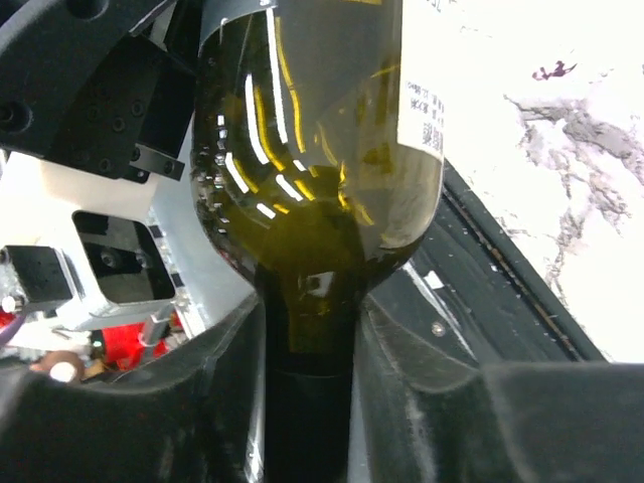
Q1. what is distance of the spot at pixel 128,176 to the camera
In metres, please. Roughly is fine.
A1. About 0.16 metres.

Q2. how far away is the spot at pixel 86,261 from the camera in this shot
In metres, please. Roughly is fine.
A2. About 0.14 metres.

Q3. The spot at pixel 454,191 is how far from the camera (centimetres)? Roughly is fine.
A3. About 32 centimetres.

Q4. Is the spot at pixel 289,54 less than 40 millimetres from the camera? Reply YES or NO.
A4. NO.

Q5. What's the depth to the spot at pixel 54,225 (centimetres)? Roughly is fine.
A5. About 14 centimetres.

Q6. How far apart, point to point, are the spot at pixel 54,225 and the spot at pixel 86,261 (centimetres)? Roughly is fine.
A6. About 2 centimetres.

